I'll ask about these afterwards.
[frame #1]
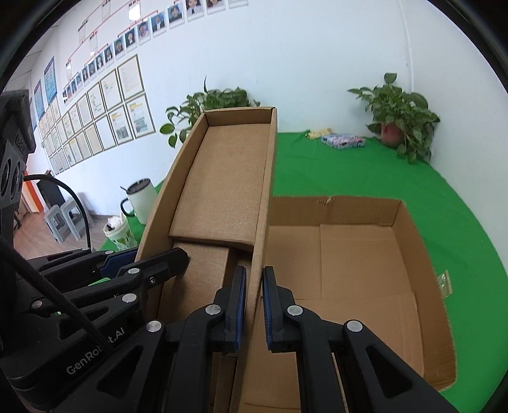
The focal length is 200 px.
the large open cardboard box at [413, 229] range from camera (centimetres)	26.5
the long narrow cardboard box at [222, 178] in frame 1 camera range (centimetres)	17.1
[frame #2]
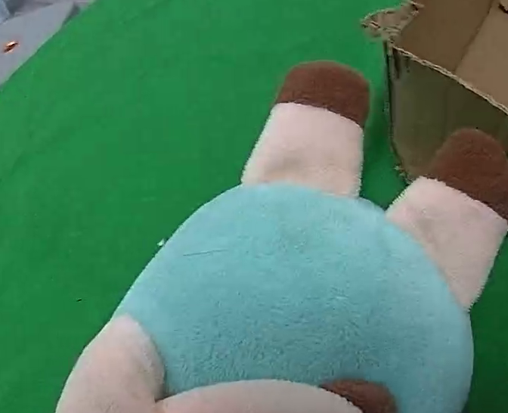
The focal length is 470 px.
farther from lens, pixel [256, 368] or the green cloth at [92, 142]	green cloth at [92, 142]
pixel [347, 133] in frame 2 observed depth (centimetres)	12.2
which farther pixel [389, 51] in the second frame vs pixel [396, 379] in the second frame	pixel [389, 51] in the second frame
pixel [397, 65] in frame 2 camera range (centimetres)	18.8
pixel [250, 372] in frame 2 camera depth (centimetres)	8.6
